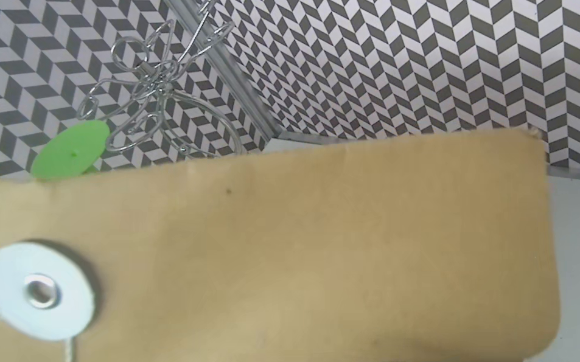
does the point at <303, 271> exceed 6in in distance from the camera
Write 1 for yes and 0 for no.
0

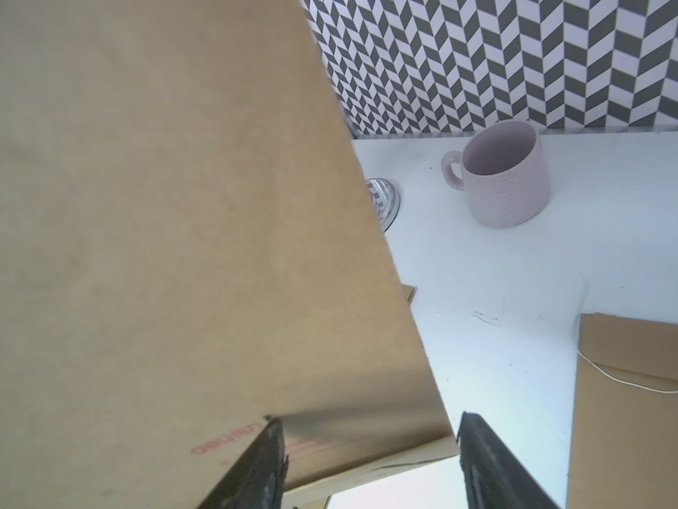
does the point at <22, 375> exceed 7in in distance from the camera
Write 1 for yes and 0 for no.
0

